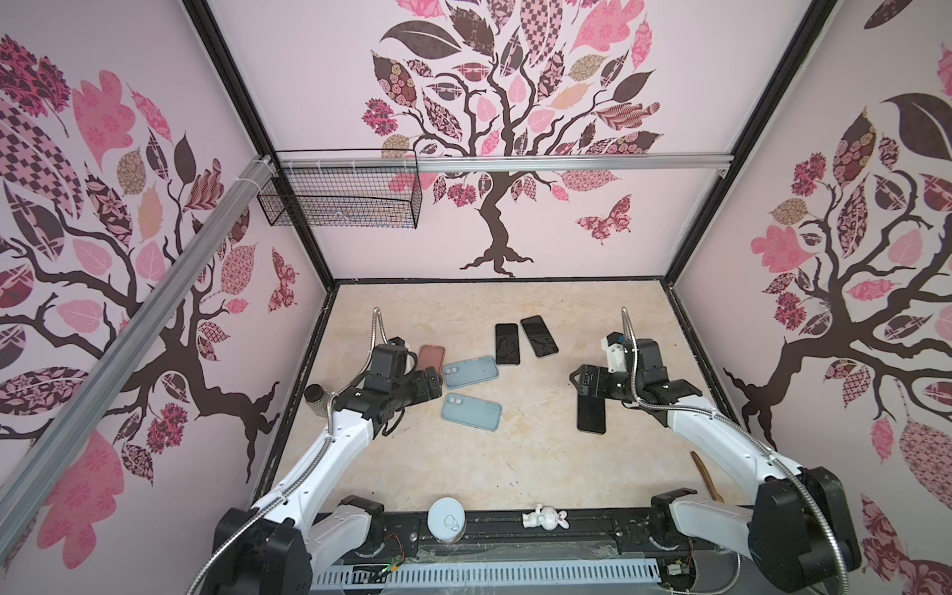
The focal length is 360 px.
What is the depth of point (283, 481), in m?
0.447
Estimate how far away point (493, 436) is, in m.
0.892
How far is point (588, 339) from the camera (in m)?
1.086
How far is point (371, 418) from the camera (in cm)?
55.7
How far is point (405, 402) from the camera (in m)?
0.708
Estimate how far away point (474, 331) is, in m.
1.100
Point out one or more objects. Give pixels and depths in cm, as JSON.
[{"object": "white round can", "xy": [446, 521], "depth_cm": 72.1}, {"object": "white rabbit figurine", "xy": [546, 517], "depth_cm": 74.6}, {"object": "black phone upright", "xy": [506, 335], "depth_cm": 109.2}, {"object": "black phone tilted middle", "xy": [537, 332], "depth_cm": 108.3}]
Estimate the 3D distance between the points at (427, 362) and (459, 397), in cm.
16.1
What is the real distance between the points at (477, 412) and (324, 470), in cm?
50.0
